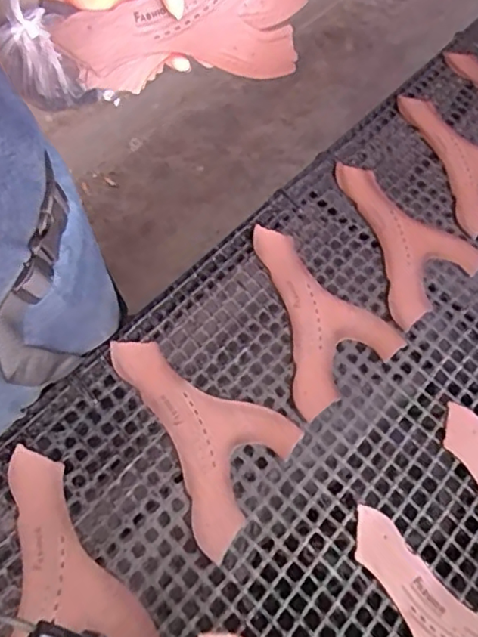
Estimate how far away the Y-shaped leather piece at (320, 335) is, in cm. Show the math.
Endpoints: (256, 225), (311, 420)
Real size ~ 23.6 cm
Apparent size = sqrt((311 - 256)**2 + (420 - 225)**2) = 203 px
Focal length ~ 570 px
Distance from the camera = focal length * real size / apparent size = 570 * 23.6 / 203 = 66.3 cm
